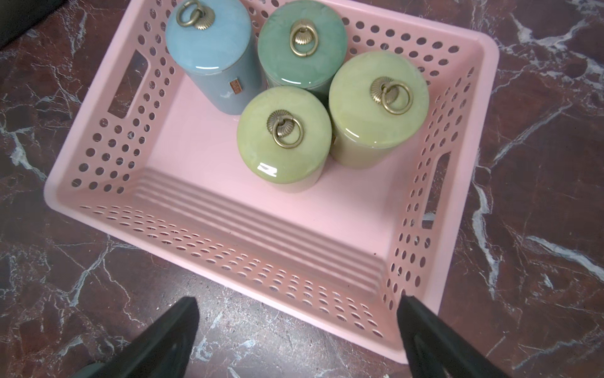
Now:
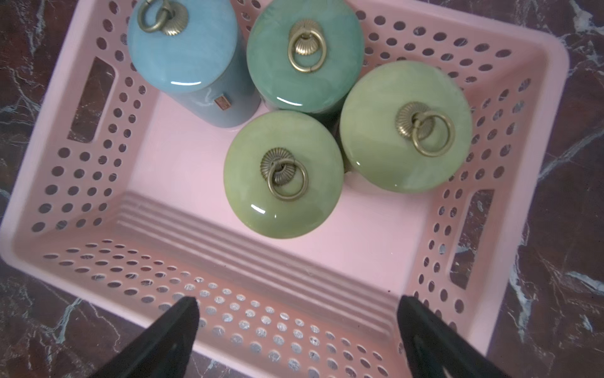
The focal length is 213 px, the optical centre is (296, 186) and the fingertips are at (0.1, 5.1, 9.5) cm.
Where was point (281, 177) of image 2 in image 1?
[283, 131]
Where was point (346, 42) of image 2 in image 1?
[333, 38]
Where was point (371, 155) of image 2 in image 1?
[352, 116]
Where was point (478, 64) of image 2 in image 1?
[437, 59]
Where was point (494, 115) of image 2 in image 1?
[452, 98]
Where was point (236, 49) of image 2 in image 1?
[248, 46]
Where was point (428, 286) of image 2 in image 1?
[406, 240]
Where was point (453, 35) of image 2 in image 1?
[415, 35]
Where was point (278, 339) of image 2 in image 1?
[273, 288]
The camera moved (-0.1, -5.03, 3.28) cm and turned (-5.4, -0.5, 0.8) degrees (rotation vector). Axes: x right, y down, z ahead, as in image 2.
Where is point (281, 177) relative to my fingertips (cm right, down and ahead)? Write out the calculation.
Same point in image 1: (283, 131)
Lens distortion: small
With the camera's turn undone = (283, 131) rotated by (5.4, 0.5, -0.8) degrees = (284, 109)
Parallax in y = 109 - 177 = -68 px
Pixels from centre = 109 - 186 = -77 px
Depth = (focal length * move down - pixels from centre * move ahead) / parallax = (213 * (-5.03) - (-77) * 3.28) / (-68) = (-1071.39 - (-252.56)) / (-68) = -818.83 / (-68) = 12.0 cm
Right of the camera = (x - centre x) * depth / focal length = (281 - 296) * 12.0 / 213 = -0.8 cm
Down from the camera = (y - centre y) * depth / focal length = (177 - 186) * 12.0 / 213 = -0.5 cm
Offset = (right, down, depth) - fingertips = (-0.8, -0.5, 12.0) - (0.1, 5.1, 9.5) = (-0.9, -5.6, 2.5) cm
Between the fingers? no
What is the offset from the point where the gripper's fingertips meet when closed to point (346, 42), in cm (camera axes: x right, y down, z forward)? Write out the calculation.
Same point in image 1: (333, 38)
Lens distortion: small, but non-square pixels can throw off triangulation
Estimated depth ~ 13.6 cm
Right of the camera ~ 3.2 cm
Down from the camera ~ -8.6 cm
Offset = (right, down, depth) - fingertips = (3.2, -8.6, 13.6) - (0.1, 5.1, 9.5) = (3.1, -13.7, 4.1) cm
Between the fingers? no
